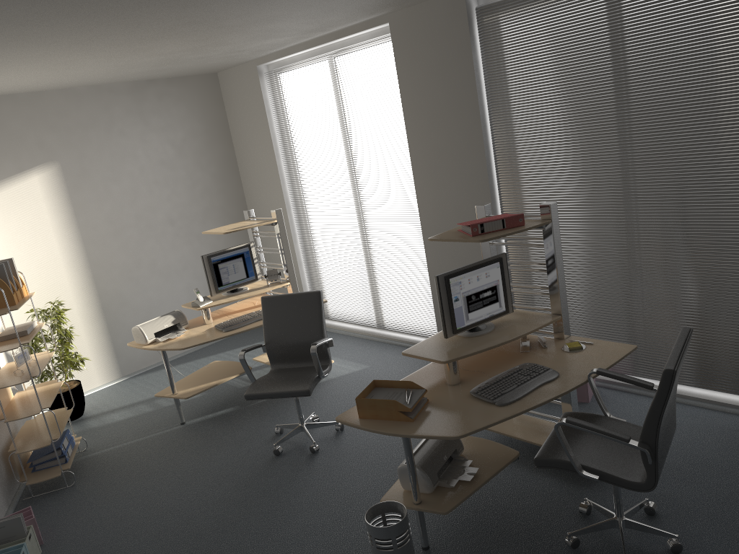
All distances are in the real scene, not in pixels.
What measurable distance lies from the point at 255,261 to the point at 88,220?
1.92 metres

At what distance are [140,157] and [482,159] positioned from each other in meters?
3.78

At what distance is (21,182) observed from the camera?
6.02 m

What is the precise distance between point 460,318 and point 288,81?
152 inches

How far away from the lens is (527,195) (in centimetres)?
485

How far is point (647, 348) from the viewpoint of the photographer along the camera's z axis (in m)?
4.51

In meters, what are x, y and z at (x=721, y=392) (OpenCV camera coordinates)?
(2.35, 0.77, 4.27)

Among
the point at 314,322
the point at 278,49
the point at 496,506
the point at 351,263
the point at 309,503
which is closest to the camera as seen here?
the point at 496,506

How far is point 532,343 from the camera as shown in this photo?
3902 mm

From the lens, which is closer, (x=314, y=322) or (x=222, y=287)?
(x=314, y=322)

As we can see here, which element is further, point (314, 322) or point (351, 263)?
point (351, 263)

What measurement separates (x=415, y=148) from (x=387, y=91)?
0.68 meters

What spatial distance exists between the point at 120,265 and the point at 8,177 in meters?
1.33

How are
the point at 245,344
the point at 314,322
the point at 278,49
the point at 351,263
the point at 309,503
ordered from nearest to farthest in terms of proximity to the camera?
the point at 309,503, the point at 314,322, the point at 278,49, the point at 351,263, the point at 245,344

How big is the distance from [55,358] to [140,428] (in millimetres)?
1074

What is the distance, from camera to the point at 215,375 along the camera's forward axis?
5619 mm

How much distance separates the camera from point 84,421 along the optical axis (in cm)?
586

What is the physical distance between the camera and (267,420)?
5213 millimetres

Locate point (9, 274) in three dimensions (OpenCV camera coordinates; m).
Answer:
(-2.62, -0.02, 4.65)

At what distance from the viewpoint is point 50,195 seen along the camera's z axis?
620 cm

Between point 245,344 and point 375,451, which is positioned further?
point 245,344

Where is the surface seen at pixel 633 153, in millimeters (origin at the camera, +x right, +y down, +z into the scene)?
(1719, -806, 4170)

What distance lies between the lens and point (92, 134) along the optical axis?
642 cm
